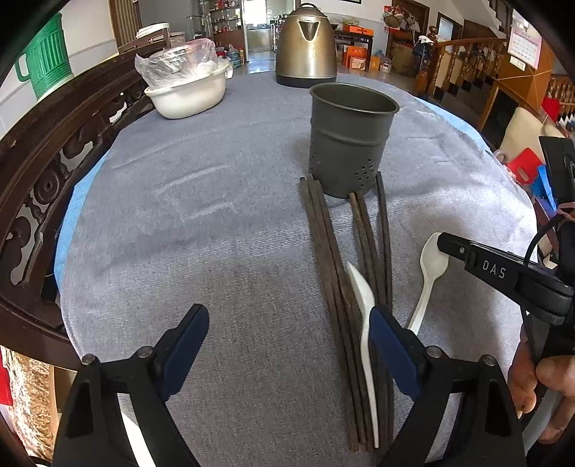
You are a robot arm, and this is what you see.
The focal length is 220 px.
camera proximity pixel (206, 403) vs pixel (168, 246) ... pixel (206, 403)
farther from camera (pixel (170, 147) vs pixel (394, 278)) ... pixel (170, 147)
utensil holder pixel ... (350, 143)
